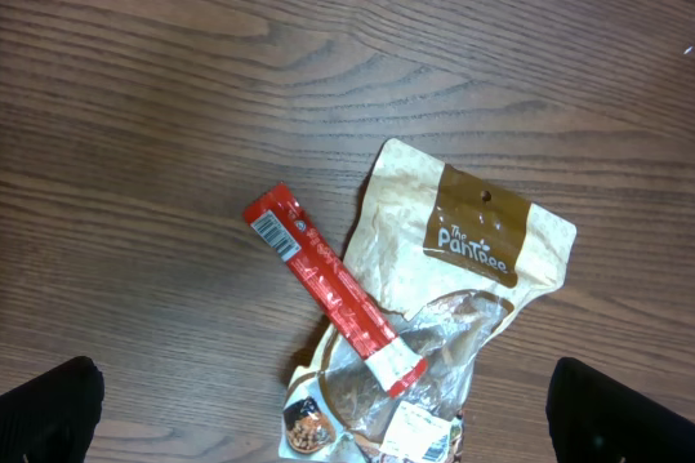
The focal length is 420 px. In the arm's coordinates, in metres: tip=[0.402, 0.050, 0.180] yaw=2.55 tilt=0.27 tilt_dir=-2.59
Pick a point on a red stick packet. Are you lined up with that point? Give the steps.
Red stick packet: at (275, 217)
Spot straight below the gripper: (285, 227)
Gap right in the picture: about -0.006 m
Gap up in the picture: about 0.006 m
Picture right, in the arm's axes = (cos(yaw), sin(yaw)) = (cos(2.55), sin(2.55)) = (-0.830, 0.558)
Picture up, in the arm's axes = (-sin(yaw), cos(yaw)) = (-0.558, -0.830)
Move = gap right * picture right + gap up * picture up = -0.006 * (-0.830, 0.558) + 0.006 * (-0.558, -0.830) = (0.002, -0.008) m
New position = tip + move = (0.402, 0.050) + (0.002, -0.008) = (0.404, 0.042) m
Length of the move = sqrt(0.002^2 + (-0.008)^2) = 0.008 m
Lined up (within 0.02 m)? 0.008 < 0.02, so yes
